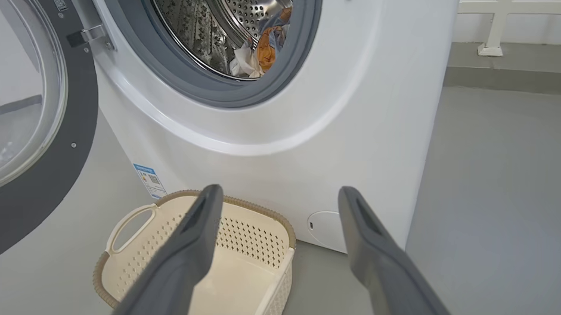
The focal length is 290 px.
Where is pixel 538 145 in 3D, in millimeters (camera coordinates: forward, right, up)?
(717, 630, 29)

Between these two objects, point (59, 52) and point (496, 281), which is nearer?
point (59, 52)

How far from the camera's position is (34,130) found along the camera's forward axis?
15.51 inches

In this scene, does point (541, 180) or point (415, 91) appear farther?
point (541, 180)

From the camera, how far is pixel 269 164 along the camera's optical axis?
45.4 centimetres

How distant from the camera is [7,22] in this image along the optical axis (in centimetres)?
34.2

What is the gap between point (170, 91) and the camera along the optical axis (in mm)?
469

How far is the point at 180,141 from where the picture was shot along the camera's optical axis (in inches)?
20.25

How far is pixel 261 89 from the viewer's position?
39.4 cm

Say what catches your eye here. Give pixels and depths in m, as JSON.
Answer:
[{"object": "blue label", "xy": [149, 178], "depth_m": 0.658}, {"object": "white rail", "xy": [545, 6], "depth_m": 0.781}]

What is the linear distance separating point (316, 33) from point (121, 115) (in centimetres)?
41.4

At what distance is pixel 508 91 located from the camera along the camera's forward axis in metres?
0.880

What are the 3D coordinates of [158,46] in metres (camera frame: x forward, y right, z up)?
(0.451, -0.194, 0.176)

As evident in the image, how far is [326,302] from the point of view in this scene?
47.5 cm

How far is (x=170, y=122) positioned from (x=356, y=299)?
0.424m

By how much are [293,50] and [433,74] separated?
150mm

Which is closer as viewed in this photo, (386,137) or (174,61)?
(386,137)
